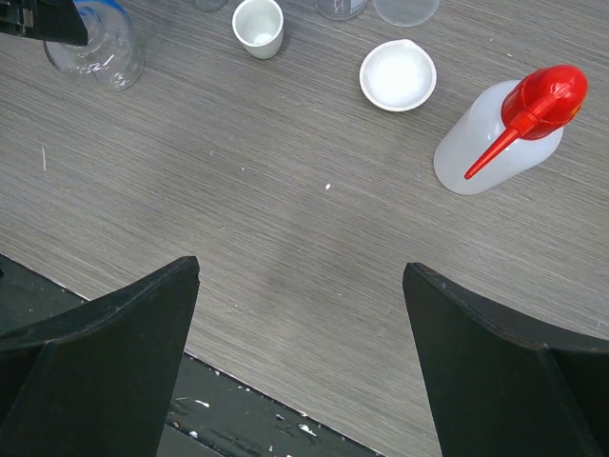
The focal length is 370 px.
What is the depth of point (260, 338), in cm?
33.0
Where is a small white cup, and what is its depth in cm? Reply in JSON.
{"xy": [257, 18], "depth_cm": 33.2}
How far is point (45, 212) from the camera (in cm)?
35.7
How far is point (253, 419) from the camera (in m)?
0.32
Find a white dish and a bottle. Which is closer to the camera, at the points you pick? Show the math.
White dish: pixel (398, 76), depth ≈ 33.2 cm
Bottle: pixel (510, 130), depth ≈ 19.3 cm
Comparison: 19.3 < 33.2
Closer: bottle
